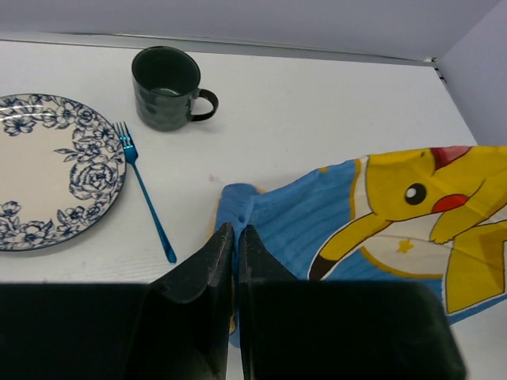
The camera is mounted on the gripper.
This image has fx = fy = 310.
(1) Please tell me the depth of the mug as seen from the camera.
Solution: 0.447 m from the camera.
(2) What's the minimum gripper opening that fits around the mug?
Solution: 0.091 m wide.
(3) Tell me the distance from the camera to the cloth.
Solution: About 0.252 m.
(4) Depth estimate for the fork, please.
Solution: 0.450 m, roughly.
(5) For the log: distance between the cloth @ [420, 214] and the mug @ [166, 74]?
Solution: Roughly 0.376 m.
